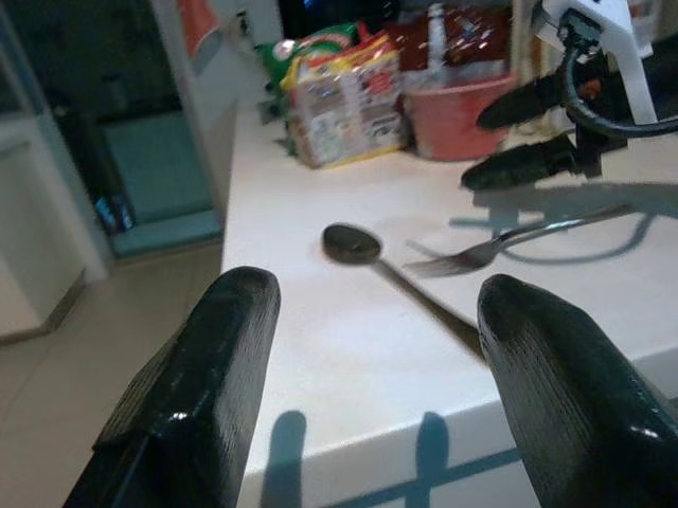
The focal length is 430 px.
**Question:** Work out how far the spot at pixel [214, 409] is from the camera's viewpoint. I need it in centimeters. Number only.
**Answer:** 6.1

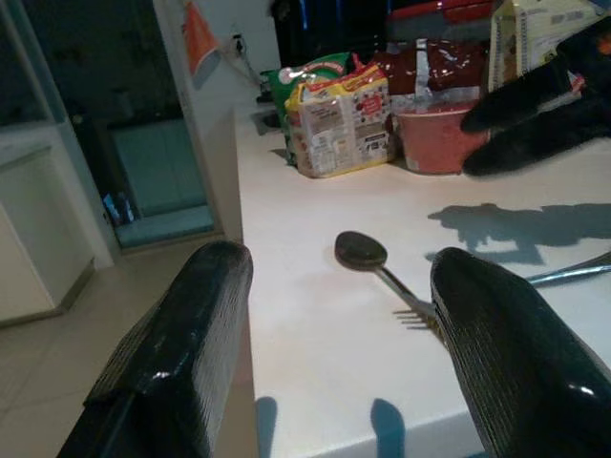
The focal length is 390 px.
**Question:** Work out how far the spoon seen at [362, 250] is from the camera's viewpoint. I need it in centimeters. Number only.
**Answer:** 33.4

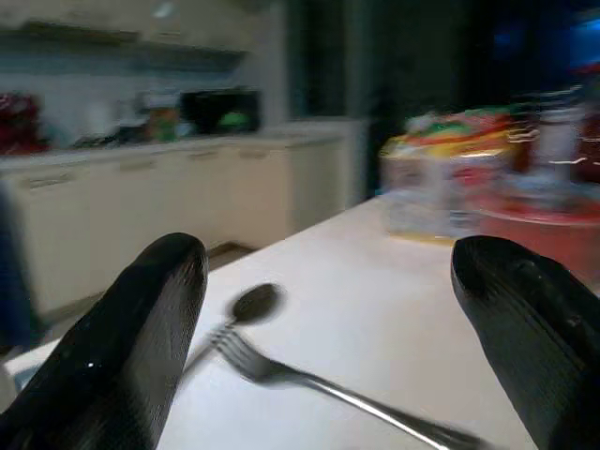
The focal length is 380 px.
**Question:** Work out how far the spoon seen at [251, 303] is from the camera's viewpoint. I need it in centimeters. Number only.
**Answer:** 35.0

